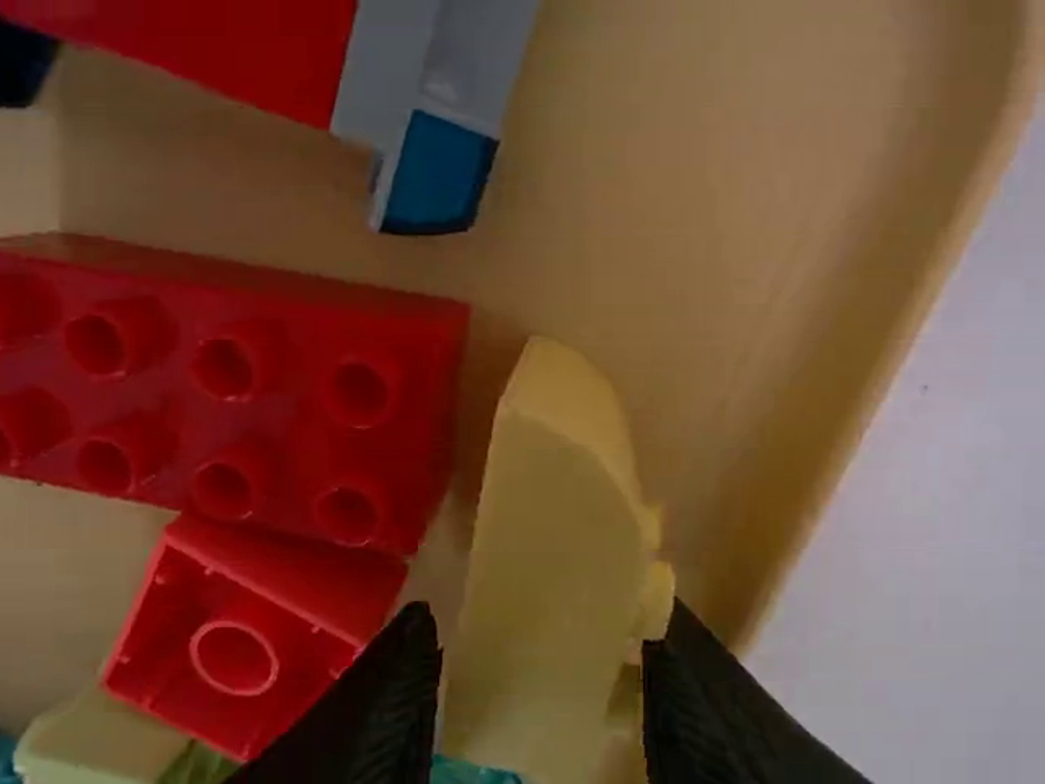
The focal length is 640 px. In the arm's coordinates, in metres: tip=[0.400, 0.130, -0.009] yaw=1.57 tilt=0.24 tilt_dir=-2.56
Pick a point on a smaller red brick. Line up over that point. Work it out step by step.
Smaller red brick: pixel (247, 644)
Spot straight below the gripper: (539, 629)
Error right in the picture ≈ -0.042 m
Error up in the picture ≈ 0.000 m
Picture right, in the arm's axes = (cos(yaw), sin(yaw)) = (cos(1.57), sin(1.57)) = (0.001, 1.000)
Picture up, in the arm's axes = (-sin(yaw), cos(yaw)) = (-1.000, 0.001)
Move = error right × picture right + error up × picture up = -0.042 × (0.001, 1.000) + 0.000 × (-1.000, 0.001) = (0.000, -0.042) m
Goal = tip + move = (0.400, 0.130) + (0.000, -0.042) = (0.400, 0.088) m
Length of the move = √(0.000² + (-0.042)²) = 0.042 m
Lined up before moving (within 0.02 m)? 0.042 ≥ 0.02, so no
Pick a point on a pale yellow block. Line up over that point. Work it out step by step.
Pale yellow block: pixel (555, 556)
Spot straight below the gripper: (539, 629)
Error right in the picture ≈ 0.005 m
Error up in the picture ≈ 0.022 m
Picture right, in the arm's axes = (cos(yaw), sin(yaw)) = (cos(1.57), sin(1.57)) = (0.001, 1.000)
Picture up, in the arm's axes = (-sin(yaw), cos(yaw)) = (-1.000, 0.001)
Move = error right × picture right + error up × picture up = 0.005 × (0.001, 1.000) + 0.022 × (-1.000, 0.001) = (-0.022, 0.005) m
Goal = tip + move = (0.400, 0.130) + (-0.022, 0.005) = (0.378, 0.135) m
Length of the move = √((-0.022)² + 0.005²) = 0.023 m
Lined up before moving (within 0.02 m)? 0.023 ≥ 0.02, so no
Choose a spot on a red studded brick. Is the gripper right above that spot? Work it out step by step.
Red studded brick: pixel (231, 392)
Spot straight below the gripper: (539, 629)
Error right in the picture ≈ -0.036 m
Error up in the picture ≈ 0.039 m
Picture right, in the arm's axes = (cos(yaw), sin(yaw)) = (cos(1.57), sin(1.57)) = (0.001, 1.000)
Picture up, in the arm's axes = (-sin(yaw), cos(yaw)) = (-1.000, 0.001)
Move = error right × picture right + error up × picture up = -0.036 × (0.001, 1.000) + 0.039 × (-1.000, 0.001) = (-0.039, -0.036) m
Goal = tip + move = (0.400, 0.130) + (-0.039, -0.036) = (0.361, 0.094) m
Length of the move = √((-0.039)² + (-0.036)²) = 0.053 m
Lined up (within 0.02 m)? 0.053 ≥ 0.02, so no
